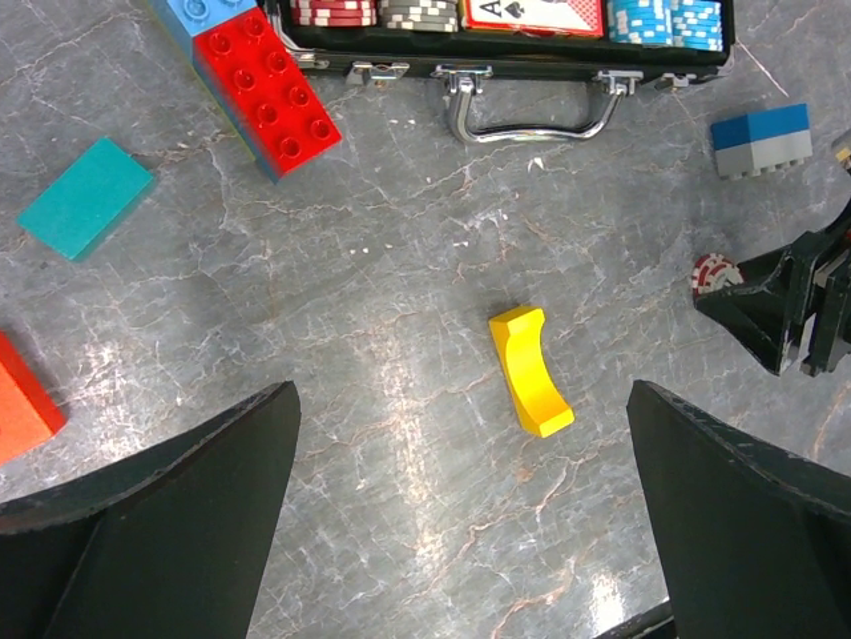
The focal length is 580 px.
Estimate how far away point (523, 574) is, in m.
0.38
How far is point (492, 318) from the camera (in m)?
0.35
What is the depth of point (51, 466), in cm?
26.4
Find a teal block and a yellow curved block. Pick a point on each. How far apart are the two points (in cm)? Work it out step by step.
Teal block: at (75, 213), depth ≈ 24.1 cm
Yellow curved block: at (545, 413), depth ≈ 35.2 cm
Offset in the image plane ≈ 23.6 cm
Depth offset = 35.2 - 24.1 = 11.1 cm
Total distance = √(offset in the image plane² + depth offset²) = √(23.6² + 11.1²) = 26.1 cm
